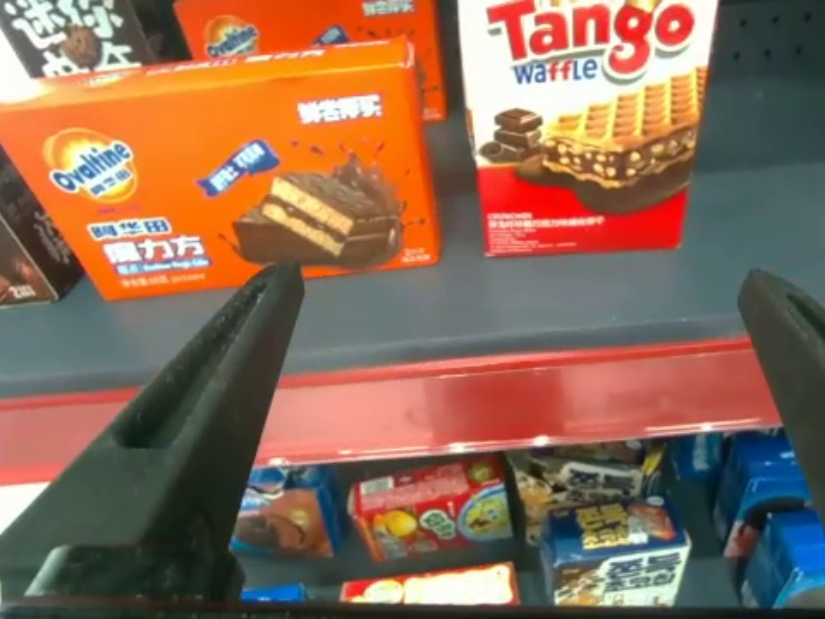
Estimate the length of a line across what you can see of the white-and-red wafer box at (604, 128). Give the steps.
True size ~ 10.0 cm
Endpoints: (468, 128), (700, 128)
Size in pixels = 700 - 468 = 232 px
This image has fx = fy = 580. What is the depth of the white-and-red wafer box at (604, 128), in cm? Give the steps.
Depth = focal length * true size / size in pixels = 580 * 10.0 / 232 = 25.0 cm
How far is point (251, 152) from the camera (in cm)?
24.8
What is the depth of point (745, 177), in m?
0.34
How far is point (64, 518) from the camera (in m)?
0.07
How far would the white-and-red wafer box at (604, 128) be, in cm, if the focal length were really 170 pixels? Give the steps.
Depth = focal length * true size / size in pixels = 170 * 10.0 / 232 = 7.3 cm
